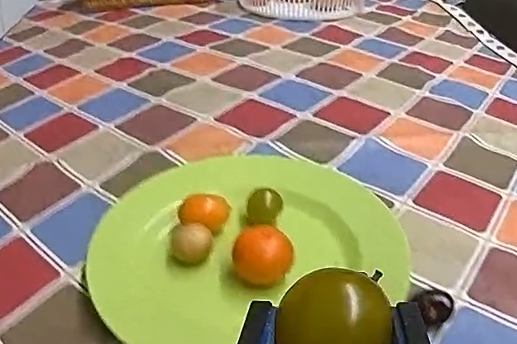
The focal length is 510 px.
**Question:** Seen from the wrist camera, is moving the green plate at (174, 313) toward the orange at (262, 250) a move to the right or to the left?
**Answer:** Right

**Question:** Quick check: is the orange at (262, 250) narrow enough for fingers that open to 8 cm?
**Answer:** Yes

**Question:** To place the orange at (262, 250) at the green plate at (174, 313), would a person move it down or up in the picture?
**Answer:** Down

